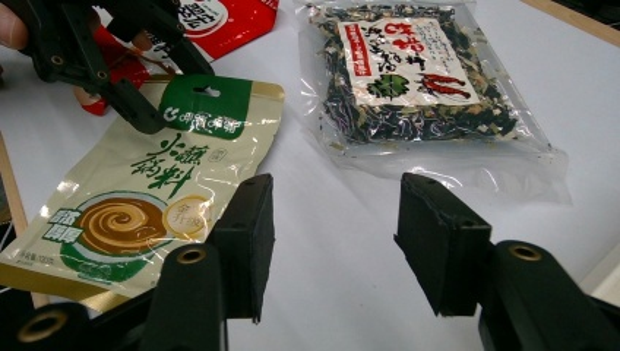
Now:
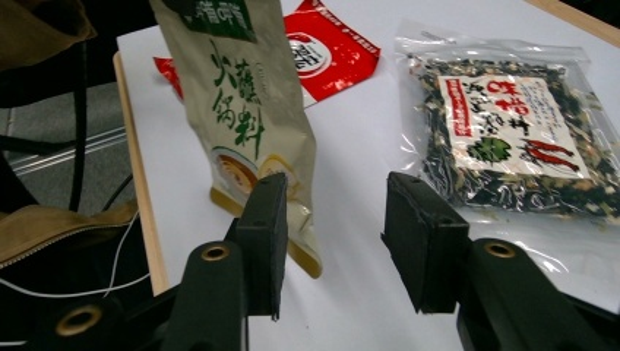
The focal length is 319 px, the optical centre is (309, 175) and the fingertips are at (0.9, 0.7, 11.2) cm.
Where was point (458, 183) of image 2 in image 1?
[360, 120]
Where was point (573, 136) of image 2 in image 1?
[464, 68]
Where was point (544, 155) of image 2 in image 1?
[439, 86]
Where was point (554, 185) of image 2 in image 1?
[450, 112]
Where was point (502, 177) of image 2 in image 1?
[401, 110]
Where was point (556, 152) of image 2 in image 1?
[450, 83]
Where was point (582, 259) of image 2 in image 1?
[474, 174]
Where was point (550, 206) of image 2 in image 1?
[447, 132]
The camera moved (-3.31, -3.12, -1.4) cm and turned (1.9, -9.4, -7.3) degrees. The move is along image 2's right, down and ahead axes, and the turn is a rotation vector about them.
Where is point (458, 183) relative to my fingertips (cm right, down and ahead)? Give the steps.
Same point in image 1: (360, 120)
Lens distortion: small
With the camera's turn undone = (360, 120) rotated by (-1.9, 9.4, 7.3) degrees = (421, 139)
Parallax in y = 139 − 183 = -44 px
Pixels from centre = 139 − 175 = -36 px
Depth = (focal length × move down − pixels from centre × move ahead) / parallax = (319 × (-3.12) − (-36) × (-1.4)) / (-44) = (-995.28 − 50.4) / (-44) = -1045.68 / (-44) = 23.8 cm
Right of the camera = (x − centre x) × depth / focal length = (458 − 309) × 23.8 / 319 = 11.1 cm
Down from the camera = (y − centre y) × depth / focal length = (183 − 175) × 23.8 / 319 = 0.6 cm
From the fingertips = (right, down, depth) − fingertips = (11.1, 0.6, 23.8) − (0.9, 0.7, 11.2) = (10.2, -0.1, 12.6) cm
Between the fingers? no
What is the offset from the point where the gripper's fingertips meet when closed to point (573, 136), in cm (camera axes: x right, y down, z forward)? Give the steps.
Same point in image 1: (464, 68)
Lens distortion: small
With the camera's turn undone = (464, 68) rotated by (-1.9, 9.4, 7.3) degrees = (546, 95)
Parallax in y = 95 − 136 = -41 px
Pixels from centre = 95 − 175 = -80 px
Depth = (focal length × move down − pixels from centre × move ahead) / parallax = (319 × (-3.12) − (-80) × (-1.4)) / (-41) = (-995.28 − 112) / (-41) = -1107.28 / (-41) = 27.0 cm
Right of the camera ≈ 22.6 cm
Down from the camera ≈ -3.3 cm
From the fingertips = (right, down, depth) − fingertips = (22.6, -3.3, 27.0) − (0.9, 0.7, 11.2) = (21.7, -4.0, 15.8) cm
Between the fingers? no
